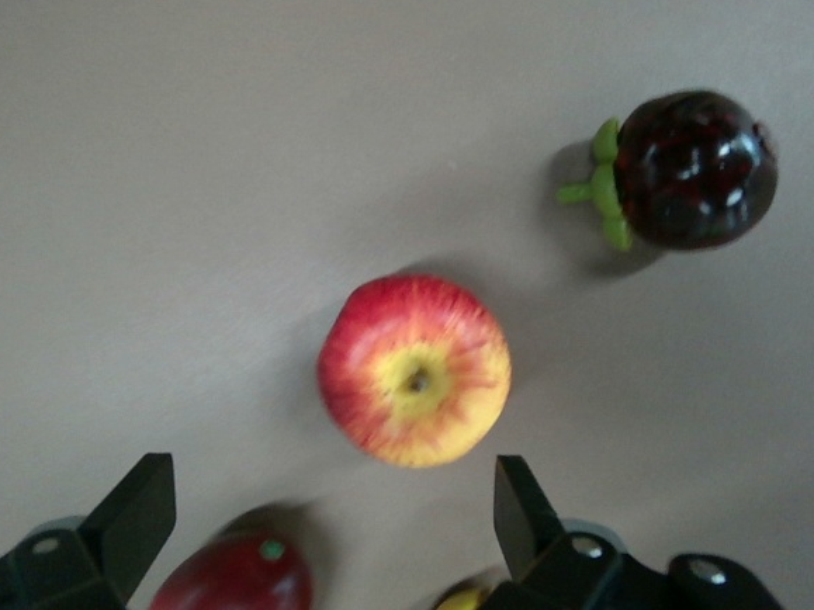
- If the apple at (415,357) were in the middle of the frame, which direction, left or right, would the camera turn to put the dark purple round fruit at (696,160) there instead?
- Right
- Is the list [the dark purple round fruit at (696,160), the apple] already sorted by image x from smallest to largest, with x growing rightward?
- No
